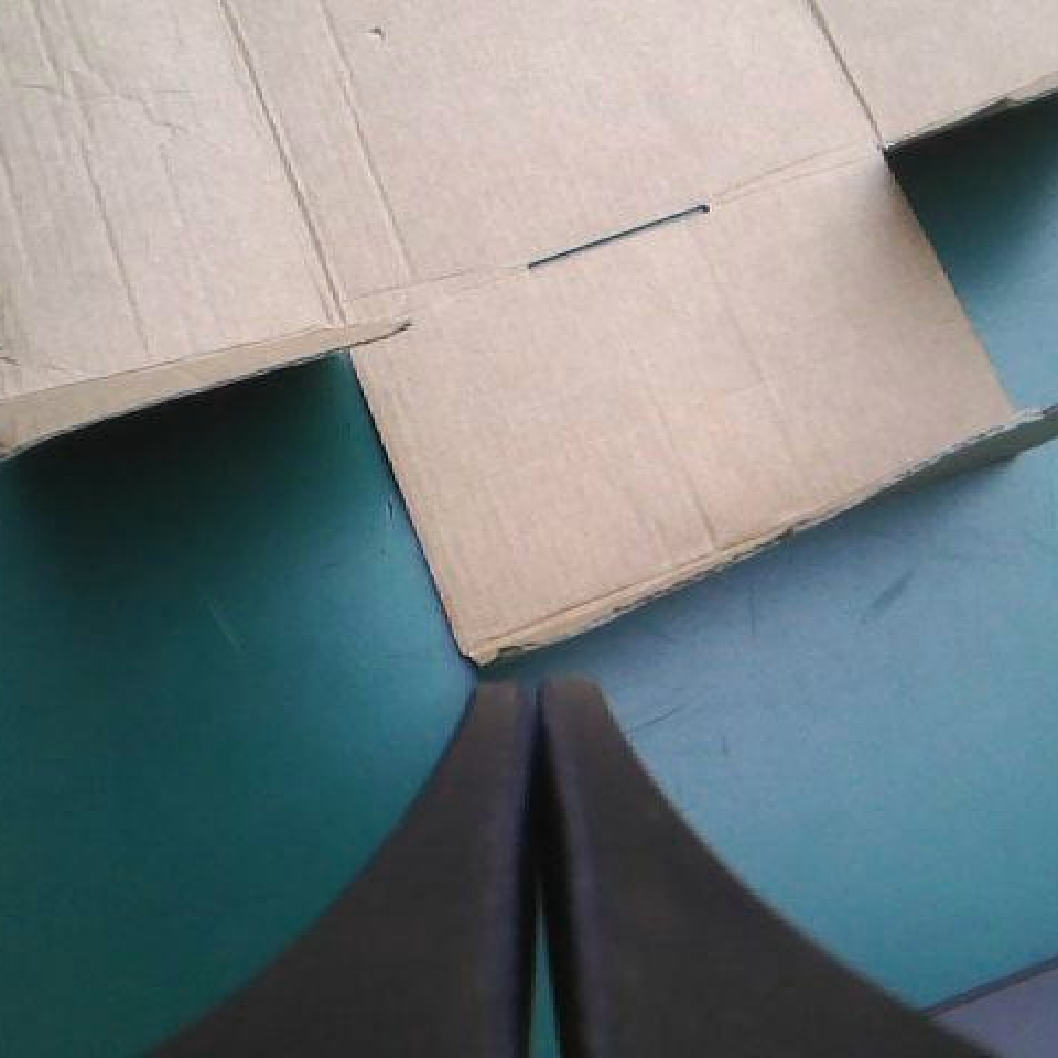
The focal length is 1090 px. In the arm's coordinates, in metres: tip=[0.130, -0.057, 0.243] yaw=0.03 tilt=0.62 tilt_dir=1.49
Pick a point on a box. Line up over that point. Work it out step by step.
Box: pixel (664, 373)
Going straight down, the gripper lands at: (480, 757)
Offset right in the picture ~ 0.055 m
Offset up in the picture ~ 0.105 m
Picture right, in the arm's axes = (cos(yaw), sin(yaw)) = (cos(0.03), sin(0.03)) = (1.000, 0.030)
Picture up, in the arm's axes = (-sin(yaw), cos(yaw)) = (-0.030, 1.000)
Move = offset right * picture right + offset up * picture up = 0.055 * (1.000, 0.030) + 0.105 * (-0.030, 1.000) = (0.052, 0.107) m
Goal = tip + move = (0.130, -0.057) + (0.052, 0.107) = (0.182, 0.050) m
Distance to move = sqrt(0.052**2 + 0.107**2) = 0.119 m
Already lined up (within 0.02 m)? 0.119 >= 0.02, so no
